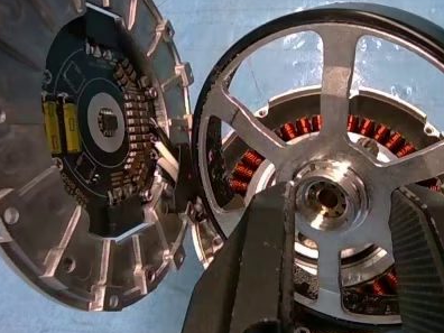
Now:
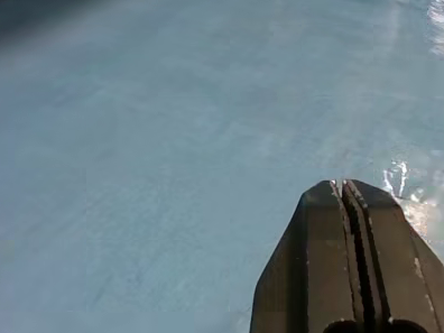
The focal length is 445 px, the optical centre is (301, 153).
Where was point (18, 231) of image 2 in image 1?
out of view
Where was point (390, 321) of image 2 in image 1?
on the gripper
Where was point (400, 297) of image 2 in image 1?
on the gripper
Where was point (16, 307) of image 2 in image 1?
out of view
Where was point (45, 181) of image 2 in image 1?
out of view
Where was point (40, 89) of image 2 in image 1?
out of view
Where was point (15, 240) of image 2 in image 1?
out of view
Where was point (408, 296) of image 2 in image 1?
on the gripper
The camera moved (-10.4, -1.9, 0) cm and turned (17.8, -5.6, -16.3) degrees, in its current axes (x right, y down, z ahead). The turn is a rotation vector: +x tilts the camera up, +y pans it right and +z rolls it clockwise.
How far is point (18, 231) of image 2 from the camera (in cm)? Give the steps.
Match in image 1: out of view, so can't triangulate
Estimated depth ≈ 22.4 cm
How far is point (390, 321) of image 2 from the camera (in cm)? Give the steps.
Match in image 1: it moves with the camera, so can't triangulate
Estimated depth ≈ 6.1 cm
